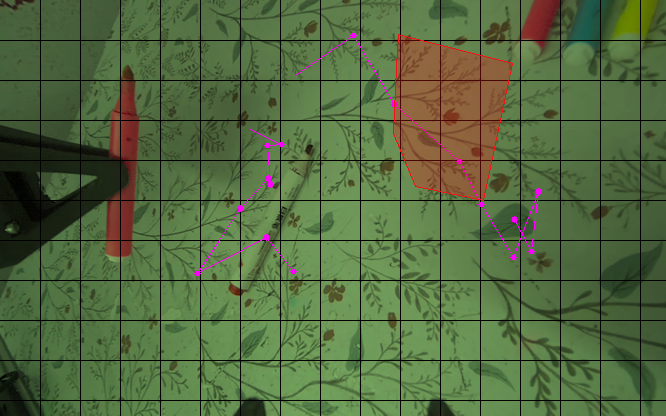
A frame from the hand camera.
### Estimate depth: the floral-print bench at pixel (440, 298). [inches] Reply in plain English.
Measured from the camera, the floral-print bench at pixel (440, 298) is 8.1 inches away.

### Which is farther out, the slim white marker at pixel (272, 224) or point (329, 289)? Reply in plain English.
When the slim white marker at pixel (272, 224) and point (329, 289) are compared by camera distance, the farther is the slim white marker at pixel (272, 224).

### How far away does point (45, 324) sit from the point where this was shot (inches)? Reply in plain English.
Point (45, 324) is at a depth of 17.9 inches.

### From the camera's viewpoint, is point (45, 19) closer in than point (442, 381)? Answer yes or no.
No.

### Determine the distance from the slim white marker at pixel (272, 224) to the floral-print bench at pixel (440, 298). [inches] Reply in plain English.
The slim white marker at pixel (272, 224) and the floral-print bench at pixel (440, 298) are 5.8 inches apart.

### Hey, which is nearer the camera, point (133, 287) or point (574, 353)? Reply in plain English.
In this photo, of point (133, 287) and point (574, 353), the one closer to the camera is point (574, 353).

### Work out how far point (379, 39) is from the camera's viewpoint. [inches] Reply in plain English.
Relative to the camera, point (379, 39) sits at a depth of 11.1 inches.

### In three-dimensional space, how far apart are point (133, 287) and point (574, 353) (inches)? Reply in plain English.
The straight-line distance between point (133, 287) and point (574, 353) is 15.7 inches.

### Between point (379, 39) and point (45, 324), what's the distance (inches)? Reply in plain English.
The segment joining point (379, 39) and point (45, 324) has a length of 20.8 inches.

